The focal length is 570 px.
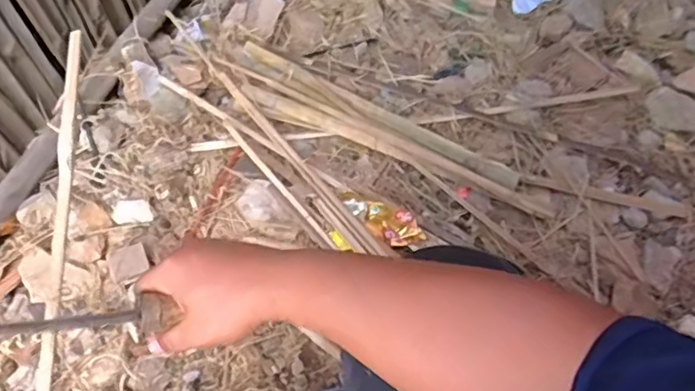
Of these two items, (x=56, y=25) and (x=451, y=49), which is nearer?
(x=56, y=25)

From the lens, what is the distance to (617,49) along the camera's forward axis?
3.752 ft

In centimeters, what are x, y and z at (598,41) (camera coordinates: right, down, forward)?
(49.4, -30.2, 115.4)

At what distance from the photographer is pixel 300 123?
1015 mm

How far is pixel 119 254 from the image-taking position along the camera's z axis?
2.837 feet

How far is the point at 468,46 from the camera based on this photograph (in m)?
1.145

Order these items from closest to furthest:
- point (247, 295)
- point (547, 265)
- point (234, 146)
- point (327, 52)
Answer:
point (247, 295) < point (547, 265) < point (234, 146) < point (327, 52)

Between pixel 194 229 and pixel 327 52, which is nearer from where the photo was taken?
pixel 194 229

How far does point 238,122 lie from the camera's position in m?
1.017

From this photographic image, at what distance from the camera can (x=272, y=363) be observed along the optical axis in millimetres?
829

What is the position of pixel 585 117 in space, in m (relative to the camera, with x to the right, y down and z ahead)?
(0.422, -0.137, 1.035)

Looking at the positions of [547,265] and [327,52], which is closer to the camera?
[547,265]

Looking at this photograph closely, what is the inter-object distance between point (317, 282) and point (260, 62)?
772 mm

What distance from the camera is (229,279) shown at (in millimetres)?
421

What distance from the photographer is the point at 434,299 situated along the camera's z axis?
14.78 inches

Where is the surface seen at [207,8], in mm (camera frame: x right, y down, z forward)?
(-295, -390, 1211)

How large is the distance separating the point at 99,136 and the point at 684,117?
3.351 ft

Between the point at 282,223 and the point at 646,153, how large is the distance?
2.084 ft

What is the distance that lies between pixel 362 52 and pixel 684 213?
0.634 m

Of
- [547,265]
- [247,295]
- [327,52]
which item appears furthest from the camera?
[327,52]

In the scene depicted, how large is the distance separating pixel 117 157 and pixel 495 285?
75.4 cm

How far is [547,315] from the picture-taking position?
35.1cm

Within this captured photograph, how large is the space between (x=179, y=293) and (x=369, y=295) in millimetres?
150
